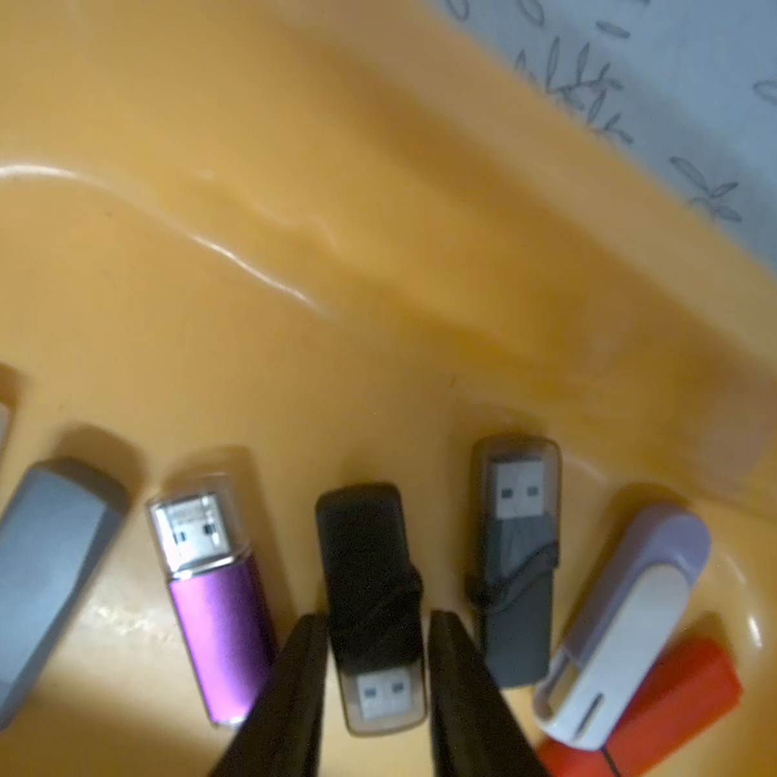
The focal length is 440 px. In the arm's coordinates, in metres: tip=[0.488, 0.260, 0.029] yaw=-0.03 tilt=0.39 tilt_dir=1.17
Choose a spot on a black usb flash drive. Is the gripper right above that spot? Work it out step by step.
Black usb flash drive: pixel (371, 584)
Going straight down, the gripper lands at: (379, 636)
Error right in the picture: about -0.001 m
Error up in the picture: about 0.012 m
Picture right, in the arm's axes = (cos(yaw), sin(yaw)) = (cos(-0.03), sin(-0.03)) = (1.000, -0.030)
Picture up, in the arm's axes = (-sin(yaw), cos(yaw)) = (0.030, 1.000)
Move = error right * picture right + error up * picture up = -0.001 * (1.000, -0.030) + 0.012 * (0.030, 1.000) = (-0.001, 0.012) m
Goal = tip + move = (0.488, 0.260) + (-0.001, 0.012) = (0.487, 0.272) m
Length of the move = sqrt((-0.001)^2 + 0.012^2) = 0.012 m
Lined up (within 0.02 m)? 0.012 < 0.02, so yes
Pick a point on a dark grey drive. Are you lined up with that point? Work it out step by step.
Dark grey drive: pixel (517, 571)
Going straight down, the gripper lands at: (379, 636)
Error right in the picture: about 0.031 m
Error up in the picture: about 0.013 m
Picture right, in the arm's axes = (cos(yaw), sin(yaw)) = (cos(-0.03), sin(-0.03)) = (1.000, -0.030)
Picture up, in the arm's axes = (-sin(yaw), cos(yaw)) = (0.030, 1.000)
Move = error right * picture right + error up * picture up = 0.031 * (1.000, -0.030) + 0.013 * (0.030, 1.000) = (0.031, 0.012) m
Goal = tip + move = (0.488, 0.260) + (0.031, 0.012) = (0.519, 0.272) m
Length of the move = sqrt(0.031^2 + 0.012^2) = 0.033 m
Lined up (within 0.02 m)? 0.033 >= 0.02, so no
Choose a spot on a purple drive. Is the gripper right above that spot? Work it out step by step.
Purple drive: pixel (219, 619)
Going straight down, the gripper lands at: (379, 636)
Error right in the picture: about -0.033 m
Error up in the picture: about 0.006 m
Picture right, in the arm's axes = (cos(yaw), sin(yaw)) = (cos(-0.03), sin(-0.03)) = (1.000, -0.030)
Picture up, in the arm's axes = (-sin(yaw), cos(yaw)) = (0.030, 1.000)
Move = error right * picture right + error up * picture up = -0.033 * (1.000, -0.030) + 0.006 * (0.030, 1.000) = (-0.033, 0.007) m
Goal = tip + move = (0.488, 0.260) + (-0.033, 0.007) = (0.455, 0.267) m
Length of the move = sqrt((-0.033)^2 + 0.007^2) = 0.034 m
Lined up (within 0.02 m)? 0.034 >= 0.02, so no
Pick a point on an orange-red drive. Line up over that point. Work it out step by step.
Orange-red drive: pixel (682, 700)
Going straight down, the gripper lands at: (379, 636)
Error right in the picture: about 0.078 m
Error up in the picture: about -0.025 m
Picture right, in the arm's axes = (cos(yaw), sin(yaw)) = (cos(-0.03), sin(-0.03)) = (1.000, -0.030)
Picture up, in the arm's axes = (-sin(yaw), cos(yaw)) = (0.030, 1.000)
Move = error right * picture right + error up * picture up = 0.078 * (1.000, -0.030) + (-0.025) * (0.030, 1.000) = (0.077, -0.027) m
Goal = tip + move = (0.488, 0.260) + (0.077, -0.027) = (0.565, 0.233) m
Length of the move = sqrt(0.077^2 + (-0.027)^2) = 0.082 m
Lined up before the move (within 0.02 m)? 0.082 >= 0.02, so no
